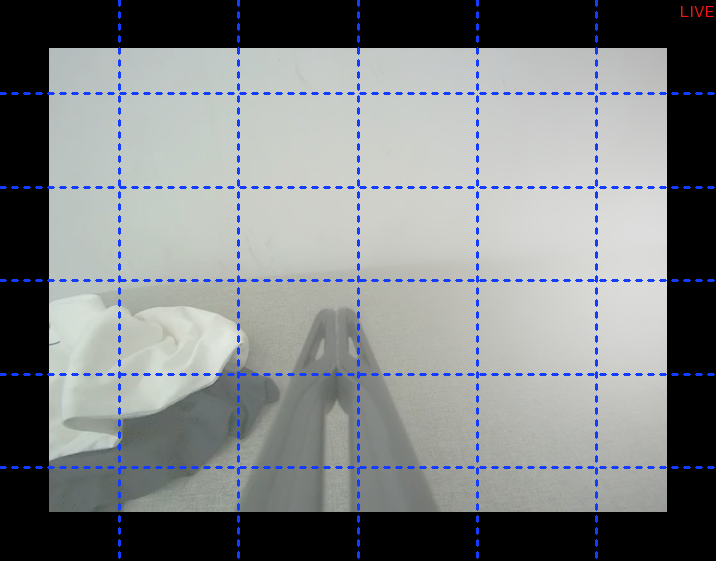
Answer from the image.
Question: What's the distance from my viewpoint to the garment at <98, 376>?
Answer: 19.6 cm

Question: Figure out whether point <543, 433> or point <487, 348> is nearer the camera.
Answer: Point <543, 433>

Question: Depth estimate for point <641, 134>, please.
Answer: 49.4 cm

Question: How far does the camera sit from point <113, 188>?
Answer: 45.1 cm

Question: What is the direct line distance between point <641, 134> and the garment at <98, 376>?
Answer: 74.4 cm

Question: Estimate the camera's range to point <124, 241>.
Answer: 50.2 cm

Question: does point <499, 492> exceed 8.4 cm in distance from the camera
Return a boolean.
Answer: True

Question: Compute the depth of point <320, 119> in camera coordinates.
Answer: 43.3 cm

